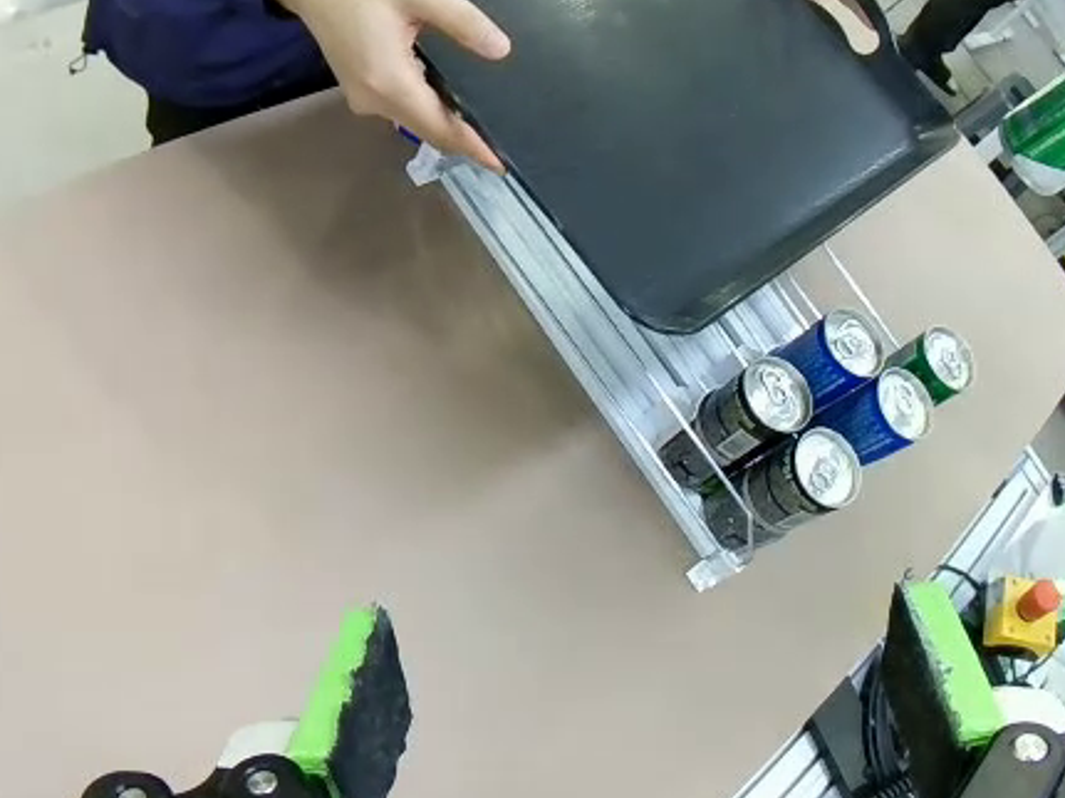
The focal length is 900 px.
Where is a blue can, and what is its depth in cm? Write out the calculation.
Location: (882, 417)
Endpoints: (860, 389), (898, 447)
Span in the image = √((898 - 860)² + (447 - 389)²) = 69 px
Actual span ≈ 4.6 cm
Distance = focal length · actual span / span in the image = 900 · 4.6 / 69 = 60.0 cm
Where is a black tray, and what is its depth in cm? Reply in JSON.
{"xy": [689, 117], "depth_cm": 55.8}
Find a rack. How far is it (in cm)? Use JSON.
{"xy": [645, 380], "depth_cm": 65.8}
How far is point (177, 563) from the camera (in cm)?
47.8
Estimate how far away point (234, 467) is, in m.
0.516
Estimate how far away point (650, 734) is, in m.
0.551
